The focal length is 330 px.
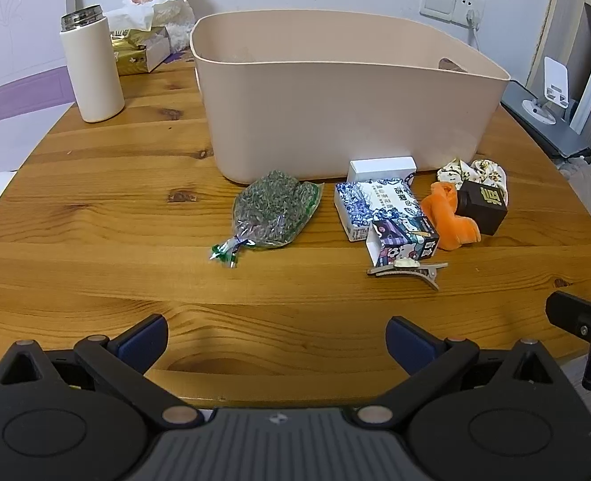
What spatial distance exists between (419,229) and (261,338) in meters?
0.135

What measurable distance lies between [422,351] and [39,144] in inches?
18.73

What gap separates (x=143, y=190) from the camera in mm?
279

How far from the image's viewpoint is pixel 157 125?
35.5cm

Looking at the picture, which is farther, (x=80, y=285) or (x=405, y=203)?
(x=405, y=203)

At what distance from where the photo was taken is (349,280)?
0.229 meters

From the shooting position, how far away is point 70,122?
0.367m

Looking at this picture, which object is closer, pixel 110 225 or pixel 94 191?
pixel 110 225

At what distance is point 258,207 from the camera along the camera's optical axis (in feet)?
0.777

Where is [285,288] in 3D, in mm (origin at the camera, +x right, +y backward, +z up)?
(-7, -222, -32)

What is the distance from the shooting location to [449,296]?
224mm

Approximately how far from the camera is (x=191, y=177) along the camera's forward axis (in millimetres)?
293

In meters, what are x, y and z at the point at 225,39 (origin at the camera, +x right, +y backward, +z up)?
(-0.078, -0.327, 0.231)

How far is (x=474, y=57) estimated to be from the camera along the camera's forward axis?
0.952 ft

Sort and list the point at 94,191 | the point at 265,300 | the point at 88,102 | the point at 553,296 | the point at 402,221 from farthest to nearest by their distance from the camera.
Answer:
the point at 88,102, the point at 94,191, the point at 402,221, the point at 265,300, the point at 553,296

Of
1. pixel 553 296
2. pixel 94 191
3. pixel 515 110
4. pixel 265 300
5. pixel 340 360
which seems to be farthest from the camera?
pixel 515 110

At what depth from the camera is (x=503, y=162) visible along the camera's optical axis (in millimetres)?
353

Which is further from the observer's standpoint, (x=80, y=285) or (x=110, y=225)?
(x=110, y=225)

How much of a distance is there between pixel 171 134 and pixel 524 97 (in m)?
0.806

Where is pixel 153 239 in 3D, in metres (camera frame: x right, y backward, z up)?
(-0.109, -0.242, 0.000)

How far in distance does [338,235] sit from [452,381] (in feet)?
0.610

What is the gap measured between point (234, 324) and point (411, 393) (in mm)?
150

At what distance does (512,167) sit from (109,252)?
0.448m
